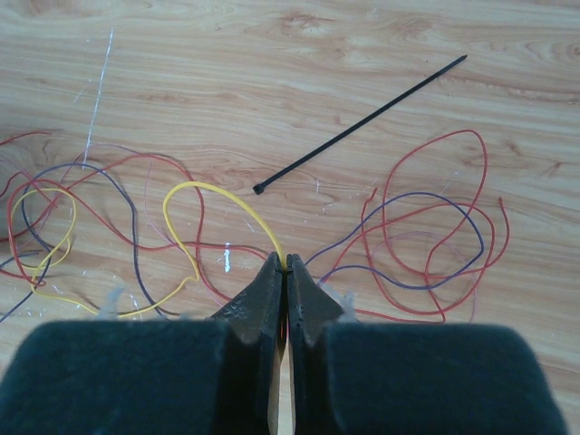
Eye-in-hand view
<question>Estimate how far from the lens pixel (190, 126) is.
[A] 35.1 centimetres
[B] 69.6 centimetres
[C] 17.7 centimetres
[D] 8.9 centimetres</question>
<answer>A</answer>
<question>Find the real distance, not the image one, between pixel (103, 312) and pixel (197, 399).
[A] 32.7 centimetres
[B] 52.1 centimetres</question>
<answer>A</answer>
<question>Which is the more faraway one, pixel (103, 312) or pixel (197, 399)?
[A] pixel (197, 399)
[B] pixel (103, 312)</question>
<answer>B</answer>
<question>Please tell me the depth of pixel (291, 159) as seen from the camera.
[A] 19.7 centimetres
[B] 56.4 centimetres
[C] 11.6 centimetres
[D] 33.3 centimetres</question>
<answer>D</answer>
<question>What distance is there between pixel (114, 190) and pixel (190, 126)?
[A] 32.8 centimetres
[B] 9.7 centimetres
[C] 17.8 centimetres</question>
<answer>B</answer>
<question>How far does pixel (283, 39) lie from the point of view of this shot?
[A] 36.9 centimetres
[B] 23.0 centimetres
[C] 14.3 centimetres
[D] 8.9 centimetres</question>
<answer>A</answer>
